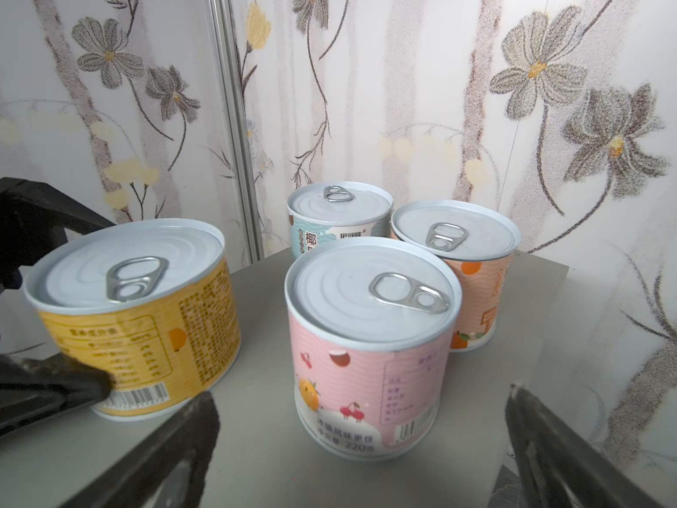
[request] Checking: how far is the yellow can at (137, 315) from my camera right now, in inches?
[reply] 4.8 in
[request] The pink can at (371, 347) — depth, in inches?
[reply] 3.8 in
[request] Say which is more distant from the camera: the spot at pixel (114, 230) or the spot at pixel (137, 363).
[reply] the spot at pixel (114, 230)
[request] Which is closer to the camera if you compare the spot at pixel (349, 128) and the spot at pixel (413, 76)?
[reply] the spot at pixel (413, 76)
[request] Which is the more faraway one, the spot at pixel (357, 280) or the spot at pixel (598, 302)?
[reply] the spot at pixel (598, 302)
